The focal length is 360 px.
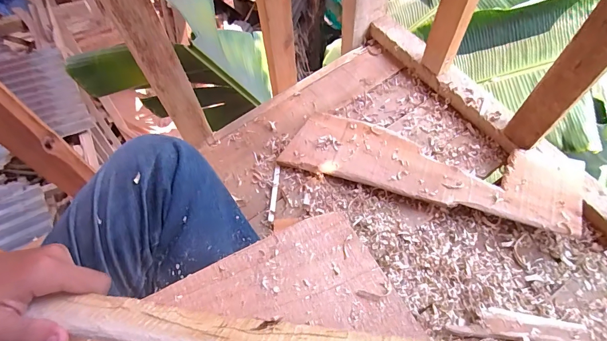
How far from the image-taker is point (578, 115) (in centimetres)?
112.4

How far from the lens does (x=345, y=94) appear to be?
0.71 m

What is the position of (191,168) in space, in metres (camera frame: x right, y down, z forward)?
(-0.123, -0.002, 0.394)

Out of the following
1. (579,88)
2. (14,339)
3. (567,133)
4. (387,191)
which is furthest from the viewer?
(567,133)

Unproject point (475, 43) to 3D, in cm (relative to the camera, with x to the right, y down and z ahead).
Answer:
(64.1, -47.5, 133.8)

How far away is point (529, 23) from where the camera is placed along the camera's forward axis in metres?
1.23

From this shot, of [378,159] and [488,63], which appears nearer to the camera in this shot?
[378,159]

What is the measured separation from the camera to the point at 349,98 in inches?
27.82

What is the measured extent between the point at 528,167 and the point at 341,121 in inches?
12.25

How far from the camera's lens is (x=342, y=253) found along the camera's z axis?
1.299ft

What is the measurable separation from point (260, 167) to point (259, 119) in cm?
10.6

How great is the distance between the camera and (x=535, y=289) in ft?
1.69

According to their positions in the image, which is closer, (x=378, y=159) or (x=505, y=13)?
(x=378, y=159)

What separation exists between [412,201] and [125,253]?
0.43m

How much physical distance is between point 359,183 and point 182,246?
12.99 inches

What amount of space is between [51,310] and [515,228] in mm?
600

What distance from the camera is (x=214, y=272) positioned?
36.3cm

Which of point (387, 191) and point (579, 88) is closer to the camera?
point (579, 88)

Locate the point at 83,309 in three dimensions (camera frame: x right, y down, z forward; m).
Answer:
(-0.159, 0.101, 0.261)

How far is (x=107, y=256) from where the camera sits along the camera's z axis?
13.88 inches

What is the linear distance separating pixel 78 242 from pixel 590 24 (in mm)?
614

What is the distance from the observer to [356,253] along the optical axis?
40.0 cm

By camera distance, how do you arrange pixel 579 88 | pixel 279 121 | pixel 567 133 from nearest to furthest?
pixel 579 88
pixel 279 121
pixel 567 133
